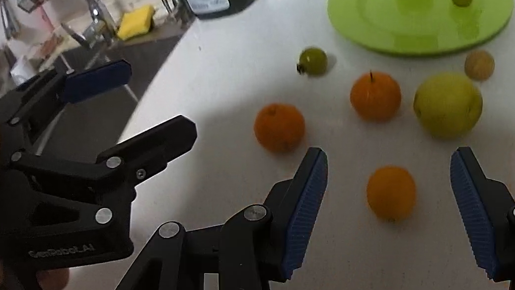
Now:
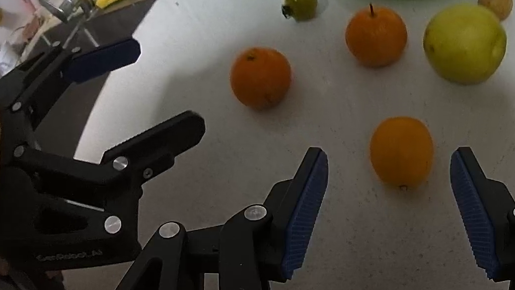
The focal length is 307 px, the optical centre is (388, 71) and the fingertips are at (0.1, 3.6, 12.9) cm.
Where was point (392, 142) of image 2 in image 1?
[385, 184]
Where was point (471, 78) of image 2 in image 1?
[450, 135]
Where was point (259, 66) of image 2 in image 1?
[279, 119]
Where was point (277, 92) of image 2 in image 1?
[294, 141]
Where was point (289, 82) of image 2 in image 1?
[303, 133]
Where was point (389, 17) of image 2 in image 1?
[386, 82]
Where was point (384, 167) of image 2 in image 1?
[378, 204]
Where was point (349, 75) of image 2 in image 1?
[352, 129]
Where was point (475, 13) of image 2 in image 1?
[454, 82]
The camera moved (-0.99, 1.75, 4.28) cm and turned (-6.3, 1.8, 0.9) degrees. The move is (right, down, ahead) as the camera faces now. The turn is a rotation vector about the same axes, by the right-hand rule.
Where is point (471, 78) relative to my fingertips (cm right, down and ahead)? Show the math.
Match in image 1: (450, 135)
Lens distortion: small
Corrected for the turn = (450, 135) rotated by (6.3, -1.8, -0.9) degrees = (440, 99)
Parallax in x = 440 − 471 = -31 px
Pixels from centre = 440 − 388 = 52 px
Depth = (focal length × move right − pixels from centre × move ahead) / parallax = (307 × (-0.99) − 52 × 4.28) / (-31) = (-303.93 − 222.56) / (-31) = -526.49 / (-31) = 17.0 cm
Right of the camera = (x − centre x) × depth / focal length = (471 − 388) × 17.0 / 307 = 4.6 cm
Down from the camera = (y − centre y) × depth / focal length = (78 − 71) × 17.0 / 307 = 0.4 cm
From the fingertips = (right, down, depth) − fingertips = (4.6, 0.4, 17.0) − (0.1, 3.6, 12.9) = (4.5, -3.2, 4.1) cm
Between the fingers? no
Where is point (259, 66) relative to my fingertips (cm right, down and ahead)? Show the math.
Match in image 1: (279, 119)
Lens distortion: too large to triangulate
Depth by eye ≈ 18.1 cm
Right of the camera ≈ -8.1 cm
Down from the camera ≈ -0.3 cm
From the fingertips = (right, down, depth) − fingertips = (-8.1, -0.3, 18.1) − (0.1, 3.6, 12.9) = (-8.2, -3.9, 5.2) cm
Between the fingers? no
